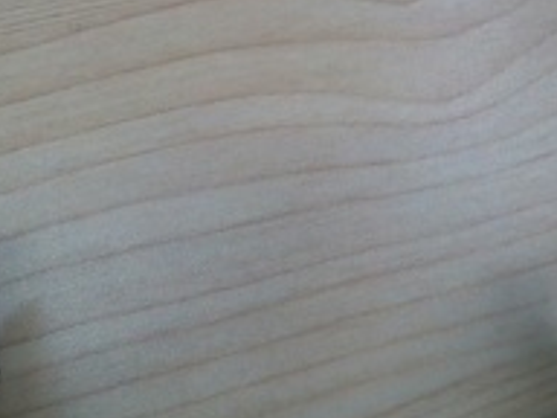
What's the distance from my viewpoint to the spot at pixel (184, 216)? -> 0.108 m
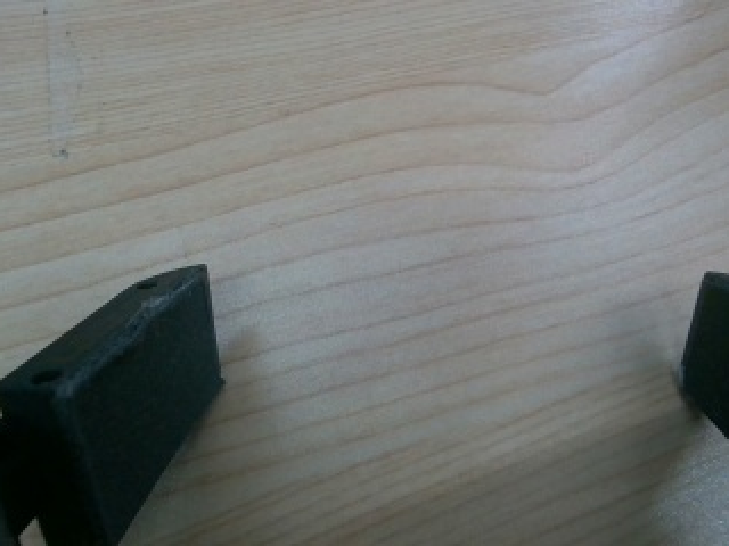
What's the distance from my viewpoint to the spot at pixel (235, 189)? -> 0.119 m
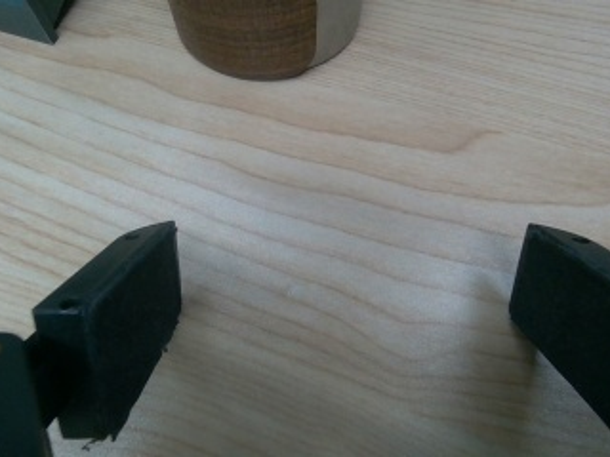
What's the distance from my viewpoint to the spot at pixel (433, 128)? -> 0.127 m
